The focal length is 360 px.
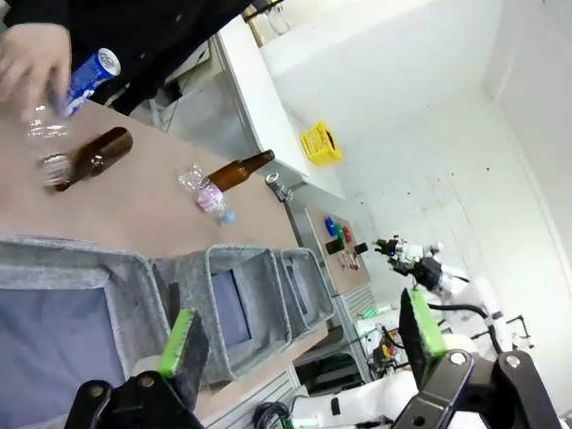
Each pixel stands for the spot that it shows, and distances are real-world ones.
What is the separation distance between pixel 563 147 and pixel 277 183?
236.7 cm

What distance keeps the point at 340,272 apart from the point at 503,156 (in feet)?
6.542

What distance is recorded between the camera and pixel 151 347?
0.467 metres

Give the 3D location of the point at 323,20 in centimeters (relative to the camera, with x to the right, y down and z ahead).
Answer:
(24.0, -121.9, 204.5)

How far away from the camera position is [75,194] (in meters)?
0.490

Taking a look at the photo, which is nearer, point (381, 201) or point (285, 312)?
point (285, 312)

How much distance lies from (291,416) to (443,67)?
8.919 ft

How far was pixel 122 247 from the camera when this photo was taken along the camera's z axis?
1.786 ft

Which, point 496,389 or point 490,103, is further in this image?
point 490,103

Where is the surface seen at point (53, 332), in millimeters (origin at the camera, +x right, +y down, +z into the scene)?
(-286, 146, 365)

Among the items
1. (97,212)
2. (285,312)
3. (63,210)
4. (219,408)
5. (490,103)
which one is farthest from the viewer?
(490,103)

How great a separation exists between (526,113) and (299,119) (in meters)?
1.925

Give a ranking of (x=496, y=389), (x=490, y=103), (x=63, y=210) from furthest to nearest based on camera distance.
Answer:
(x=490, y=103) > (x=63, y=210) > (x=496, y=389)

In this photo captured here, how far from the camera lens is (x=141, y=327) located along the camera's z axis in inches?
18.77

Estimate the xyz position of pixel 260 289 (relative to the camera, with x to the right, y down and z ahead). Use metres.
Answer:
(-0.058, 0.169, 0.798)

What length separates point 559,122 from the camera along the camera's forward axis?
6.856 ft

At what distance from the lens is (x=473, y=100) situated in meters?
3.077

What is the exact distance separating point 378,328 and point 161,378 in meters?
2.081

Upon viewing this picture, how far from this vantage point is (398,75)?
8.338ft

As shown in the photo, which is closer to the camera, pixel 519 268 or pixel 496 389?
pixel 496 389

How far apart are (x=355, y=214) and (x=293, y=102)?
53.68 inches

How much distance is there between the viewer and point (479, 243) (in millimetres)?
2903

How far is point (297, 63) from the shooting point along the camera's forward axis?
2.107 m
